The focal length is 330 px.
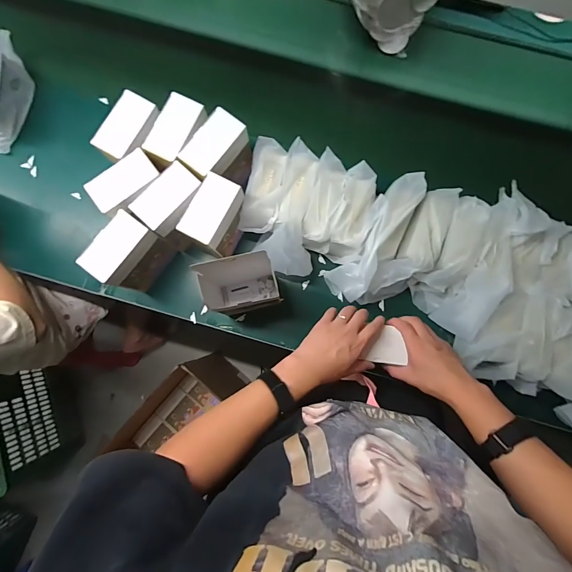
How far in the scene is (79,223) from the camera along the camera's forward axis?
746 millimetres

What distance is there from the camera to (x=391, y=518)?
254 millimetres

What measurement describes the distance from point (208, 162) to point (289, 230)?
188mm

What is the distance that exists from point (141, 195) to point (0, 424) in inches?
38.22

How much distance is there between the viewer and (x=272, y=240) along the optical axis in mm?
646

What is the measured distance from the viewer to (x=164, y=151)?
586 mm

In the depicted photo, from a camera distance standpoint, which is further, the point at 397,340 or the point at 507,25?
the point at 507,25

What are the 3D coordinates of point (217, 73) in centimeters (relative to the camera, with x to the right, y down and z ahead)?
(-16.6, -51.1, 78.8)

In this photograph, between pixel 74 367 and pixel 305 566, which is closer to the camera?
pixel 305 566

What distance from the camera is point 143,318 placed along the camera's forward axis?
1.281 meters

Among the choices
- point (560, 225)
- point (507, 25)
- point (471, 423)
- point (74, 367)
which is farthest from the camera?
point (74, 367)

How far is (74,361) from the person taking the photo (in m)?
1.310

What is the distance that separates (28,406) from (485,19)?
1769 mm

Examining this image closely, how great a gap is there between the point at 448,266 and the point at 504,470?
33.9 cm

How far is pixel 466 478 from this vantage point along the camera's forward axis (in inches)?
12.23

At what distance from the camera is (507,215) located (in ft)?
1.947

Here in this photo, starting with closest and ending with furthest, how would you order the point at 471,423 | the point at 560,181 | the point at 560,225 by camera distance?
1. the point at 471,423
2. the point at 560,225
3. the point at 560,181

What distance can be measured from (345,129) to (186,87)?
0.461 m

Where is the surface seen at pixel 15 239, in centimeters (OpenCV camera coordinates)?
(-62.2, -10.7, 75.2)

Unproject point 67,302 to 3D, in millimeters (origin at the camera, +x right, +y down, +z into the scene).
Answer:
(-597, 46, 892)

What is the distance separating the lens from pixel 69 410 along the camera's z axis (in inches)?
51.82

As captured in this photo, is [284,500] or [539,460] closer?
[284,500]

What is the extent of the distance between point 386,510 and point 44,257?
2.712 feet
